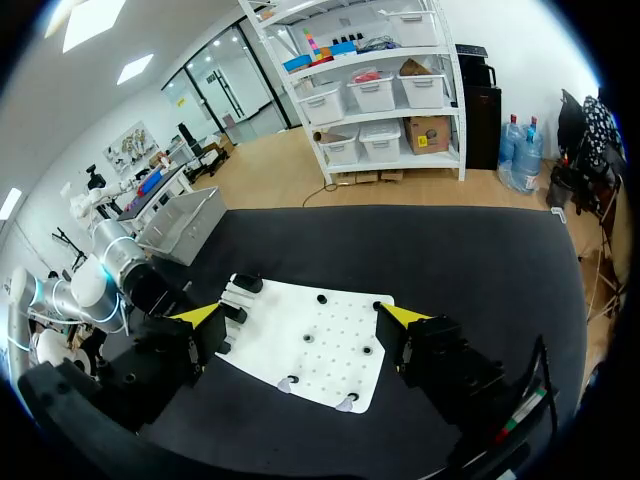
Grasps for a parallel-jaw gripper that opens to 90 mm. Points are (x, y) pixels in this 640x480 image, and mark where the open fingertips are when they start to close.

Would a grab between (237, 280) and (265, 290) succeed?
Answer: Yes

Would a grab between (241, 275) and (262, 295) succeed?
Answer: Yes

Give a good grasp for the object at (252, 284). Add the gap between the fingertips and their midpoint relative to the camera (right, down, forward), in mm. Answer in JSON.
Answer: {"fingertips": [[244, 297], [255, 274]], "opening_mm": 47, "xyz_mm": [-100, 92, 353]}

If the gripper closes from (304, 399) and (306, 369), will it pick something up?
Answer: No

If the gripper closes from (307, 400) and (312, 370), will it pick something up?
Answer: No

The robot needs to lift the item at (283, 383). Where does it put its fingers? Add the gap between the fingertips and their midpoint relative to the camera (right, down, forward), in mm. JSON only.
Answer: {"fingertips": [[275, 383], [308, 387]], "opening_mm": 46, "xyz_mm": [-20, 190, 214]}

